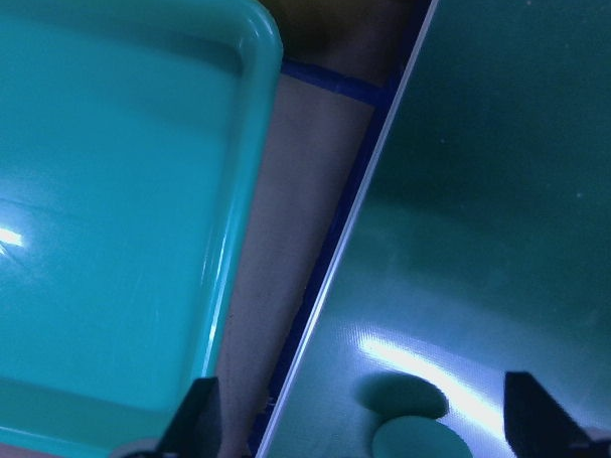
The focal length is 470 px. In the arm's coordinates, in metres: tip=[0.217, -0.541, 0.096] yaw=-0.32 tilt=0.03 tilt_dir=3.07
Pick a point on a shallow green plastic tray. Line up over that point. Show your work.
Shallow green plastic tray: at (137, 78)
Going straight down, the gripper lands at: (355, 348)
Gap right in the image ≈ -0.106 m
Gap up in the image ≈ 0.120 m
Image right, in the arm's axes = (cos(yaw), sin(yaw)) = (cos(-0.32), sin(-0.32)) = (0.949, -0.315)
Image up, in the arm's axes = (-sin(yaw), cos(yaw)) = (0.315, 0.949)
Move = gap right × image right + gap up × image up = -0.106 × (0.949, -0.315) + 0.120 × (0.315, 0.949) = (-0.063, 0.147) m
Goal = tip + move = (0.217, -0.541) + (-0.063, 0.147) = (0.154, -0.394) m
Length of the move = √((-0.063)² + 0.147²) = 0.160 m
Already lined up (within 0.02 m)? 0.160 ≥ 0.02, so no
